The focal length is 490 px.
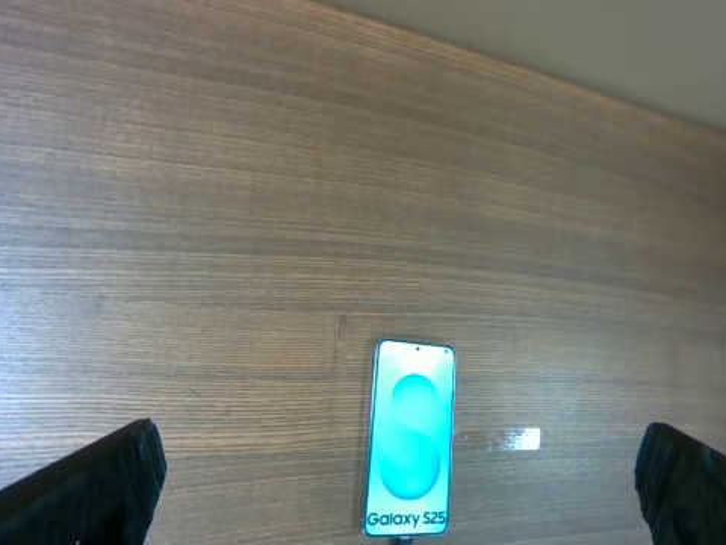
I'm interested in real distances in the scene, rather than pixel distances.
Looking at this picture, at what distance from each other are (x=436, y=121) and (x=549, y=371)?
258mm

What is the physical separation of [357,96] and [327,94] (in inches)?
1.10

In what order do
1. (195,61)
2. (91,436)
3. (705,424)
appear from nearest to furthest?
1. (91,436)
2. (195,61)
3. (705,424)

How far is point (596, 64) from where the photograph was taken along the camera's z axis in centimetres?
50.4

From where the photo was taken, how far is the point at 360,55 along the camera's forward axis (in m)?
0.45

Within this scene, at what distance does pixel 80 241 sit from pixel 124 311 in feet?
0.18

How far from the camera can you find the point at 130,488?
0.293 ft

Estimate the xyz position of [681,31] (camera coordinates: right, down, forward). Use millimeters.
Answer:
(312, -237, 449)

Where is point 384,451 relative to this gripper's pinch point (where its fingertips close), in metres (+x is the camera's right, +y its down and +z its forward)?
(0.010, 0.102, 0.277)

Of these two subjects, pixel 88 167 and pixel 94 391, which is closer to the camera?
pixel 94 391

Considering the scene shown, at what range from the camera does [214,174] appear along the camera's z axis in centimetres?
38.5

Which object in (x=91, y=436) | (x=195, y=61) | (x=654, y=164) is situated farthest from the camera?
(x=654, y=164)

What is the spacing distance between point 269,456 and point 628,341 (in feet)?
1.20

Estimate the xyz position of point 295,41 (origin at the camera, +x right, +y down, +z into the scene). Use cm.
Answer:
(-5.7, -20.0, 43.2)

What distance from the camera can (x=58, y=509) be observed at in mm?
72

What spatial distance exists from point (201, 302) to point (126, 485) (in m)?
0.28

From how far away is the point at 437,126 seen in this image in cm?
46.1

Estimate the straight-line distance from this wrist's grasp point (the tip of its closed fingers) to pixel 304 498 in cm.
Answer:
29.4

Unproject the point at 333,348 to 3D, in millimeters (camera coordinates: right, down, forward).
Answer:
(-22, 59, 384)

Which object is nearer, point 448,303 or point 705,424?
point 448,303

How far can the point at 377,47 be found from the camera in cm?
45.8

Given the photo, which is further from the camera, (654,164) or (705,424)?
(654,164)

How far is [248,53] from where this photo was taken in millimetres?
416

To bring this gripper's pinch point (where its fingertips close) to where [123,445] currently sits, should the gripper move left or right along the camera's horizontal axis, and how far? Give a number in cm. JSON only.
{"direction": "left", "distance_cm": 4.8}

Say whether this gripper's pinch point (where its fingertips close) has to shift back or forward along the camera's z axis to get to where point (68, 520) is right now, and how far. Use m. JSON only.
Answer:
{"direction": "back", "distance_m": 0.020}

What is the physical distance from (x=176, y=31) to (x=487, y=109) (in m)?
0.29

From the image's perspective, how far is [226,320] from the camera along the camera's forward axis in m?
0.36
